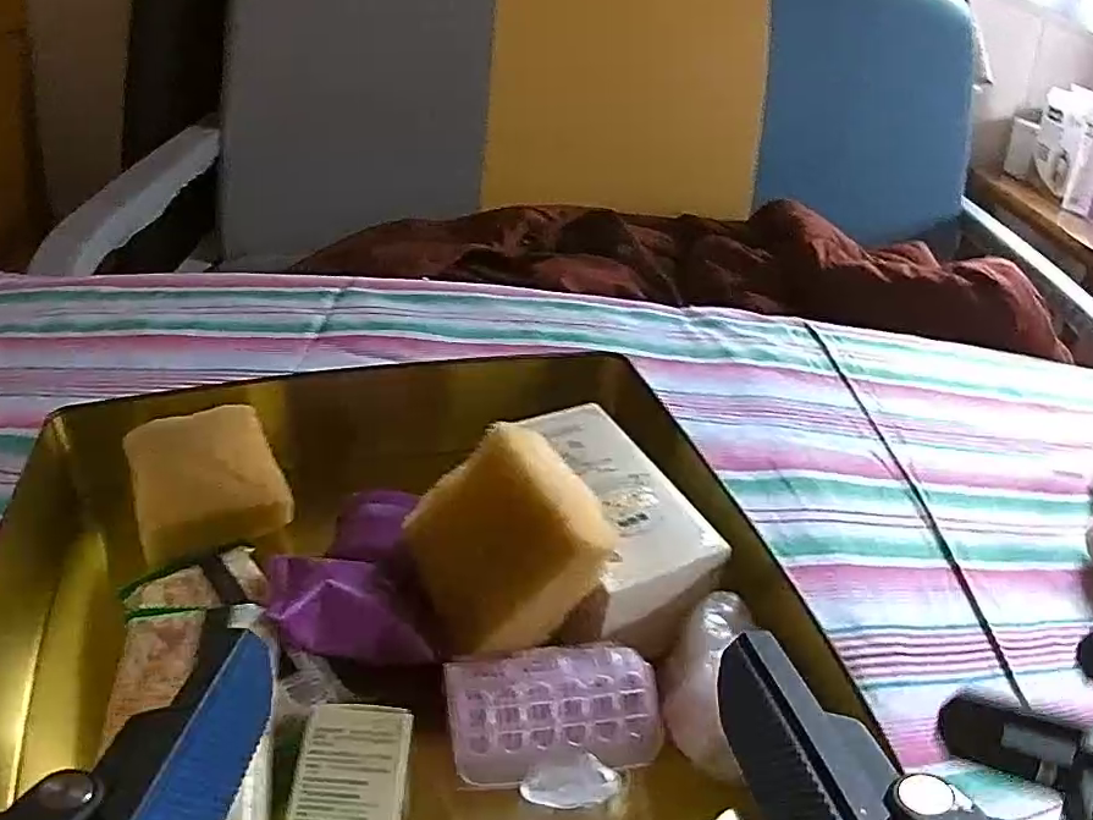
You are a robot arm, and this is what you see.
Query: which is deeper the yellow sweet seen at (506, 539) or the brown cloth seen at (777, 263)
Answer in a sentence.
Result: Of the yellow sweet seen at (506, 539) and the brown cloth seen at (777, 263), the more distant from the viewpoint is the brown cloth.
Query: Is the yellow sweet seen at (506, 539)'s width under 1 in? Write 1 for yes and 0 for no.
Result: 0
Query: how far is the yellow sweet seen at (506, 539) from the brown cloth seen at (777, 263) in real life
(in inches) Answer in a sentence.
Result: The Euclidean distance from the brown cloth seen at (777, 263) to the yellow sweet seen at (506, 539) measures 27.4 in.
